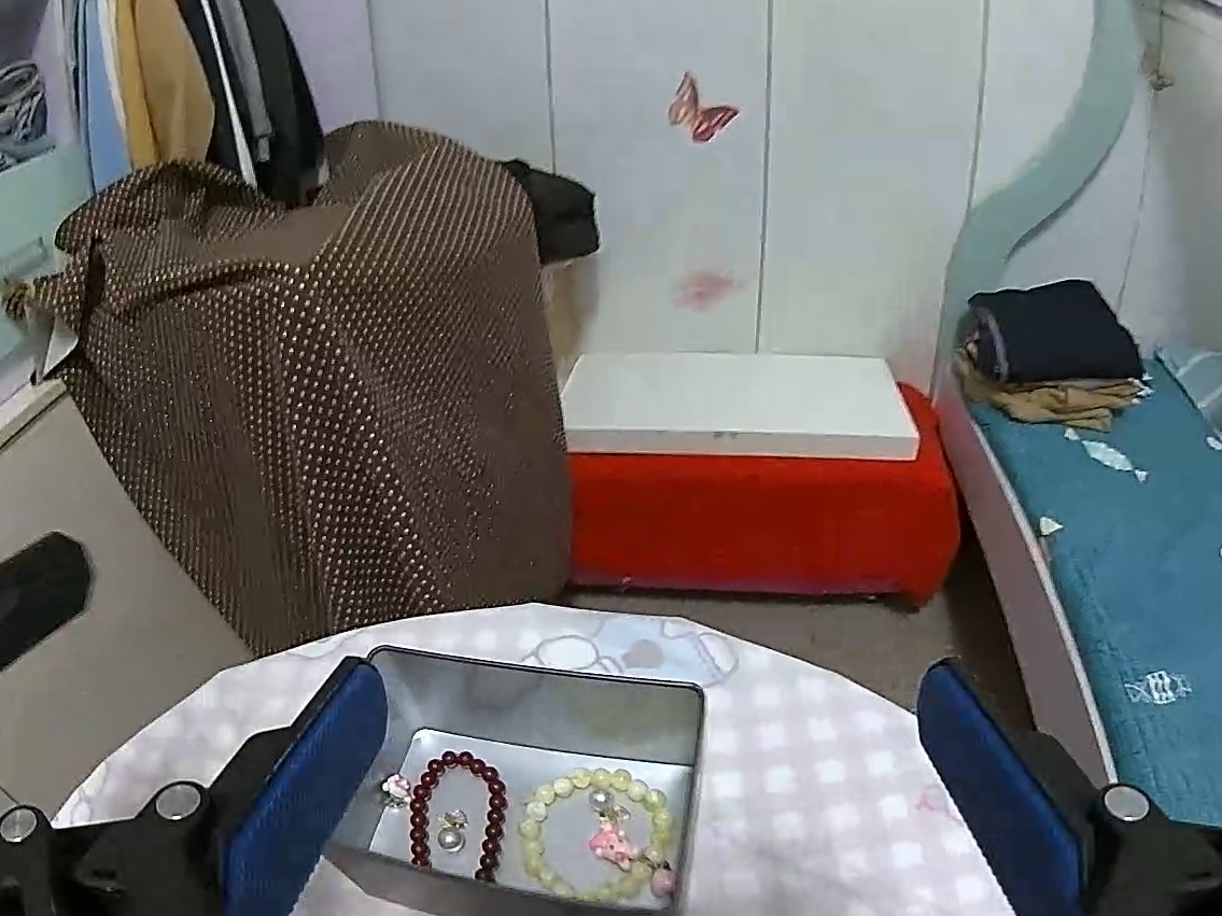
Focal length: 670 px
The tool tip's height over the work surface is 7in.
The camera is 11in above the work surface.
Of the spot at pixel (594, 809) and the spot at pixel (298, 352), the spot at pixel (298, 352) is higher.
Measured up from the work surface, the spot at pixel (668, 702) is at 2in.
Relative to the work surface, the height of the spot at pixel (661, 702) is 2in.
